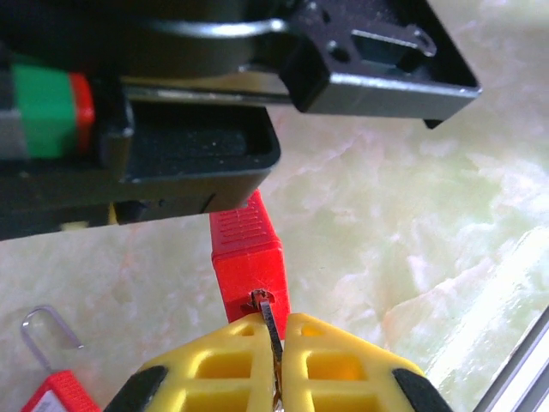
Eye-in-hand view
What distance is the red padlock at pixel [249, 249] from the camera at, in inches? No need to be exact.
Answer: The camera is 4 in from the red padlock at pixel [249, 249].
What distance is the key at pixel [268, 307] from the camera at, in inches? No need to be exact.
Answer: The camera is 4 in from the key at pixel [268, 307].
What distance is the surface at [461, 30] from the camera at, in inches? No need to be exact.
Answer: The camera is 10 in from the surface at [461, 30].
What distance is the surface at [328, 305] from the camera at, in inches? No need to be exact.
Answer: The camera is 9 in from the surface at [328, 305].
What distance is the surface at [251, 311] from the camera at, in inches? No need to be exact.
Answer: The camera is 4 in from the surface at [251, 311].
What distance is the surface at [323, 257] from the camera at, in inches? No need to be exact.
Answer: The camera is 10 in from the surface at [323, 257].
